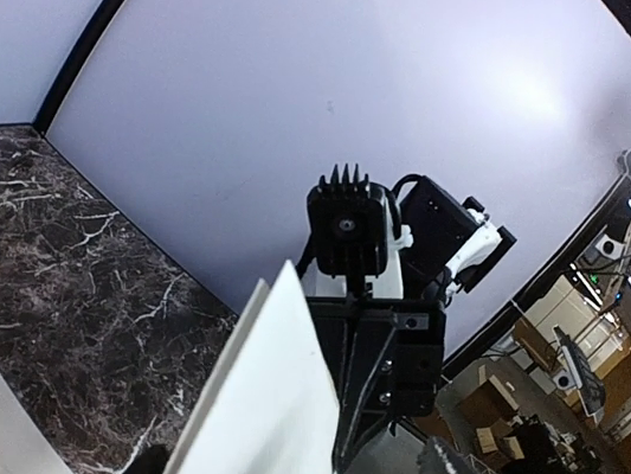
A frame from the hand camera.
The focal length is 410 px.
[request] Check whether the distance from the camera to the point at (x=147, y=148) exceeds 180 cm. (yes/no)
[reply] No
